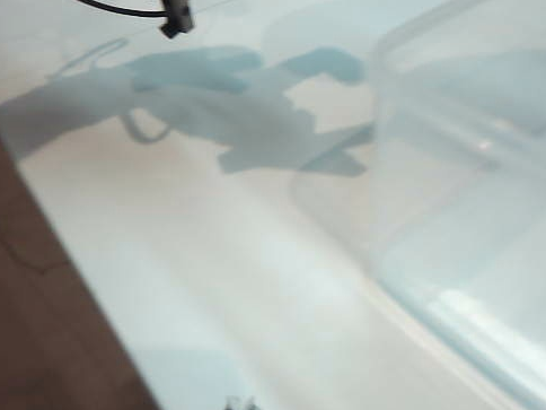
- Say which is more distant from the camera: the point at [431, 356] or the point at [349, 195].
= point at [349, 195]
- How far off is the point at [341, 391] from the point at [54, 212]? Answer in inches. Digits only.
= 7.3
- What's the depth to the point at [533, 259]? Answer in inches. Digits only.
= 9.1
- Determine whether the point at [341, 391] or the point at [54, 212] is closer to the camera.
= point at [341, 391]
- What's the depth of the point at [511, 177] in this frame? Answer in inches. Digits only.
= 10.8
- What depth does the camera see the point at [441, 15] at? Answer in inches. Digits only.
= 16.6
- How far apart are the point at [533, 259] and the point at [441, 15] in real space, point to point? Answer in inches. Digits only.
= 10.3
